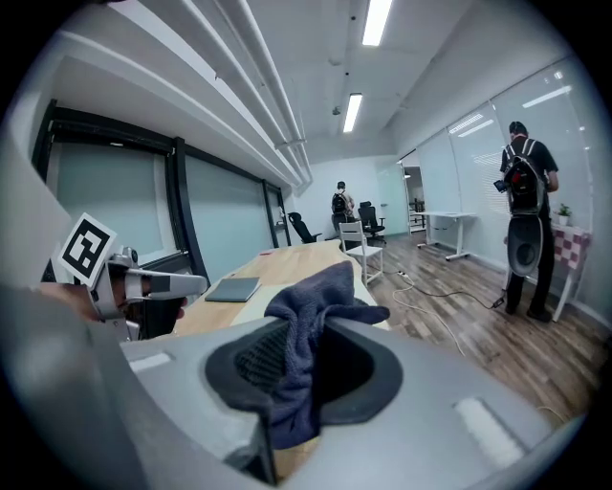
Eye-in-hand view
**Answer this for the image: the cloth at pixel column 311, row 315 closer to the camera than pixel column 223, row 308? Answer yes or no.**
yes

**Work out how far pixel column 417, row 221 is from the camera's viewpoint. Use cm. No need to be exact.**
Estimated at 382 centimetres.

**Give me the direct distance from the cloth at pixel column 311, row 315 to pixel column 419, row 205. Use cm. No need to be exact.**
My estimate is 499 centimetres.

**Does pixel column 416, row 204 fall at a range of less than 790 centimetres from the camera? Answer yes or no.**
yes

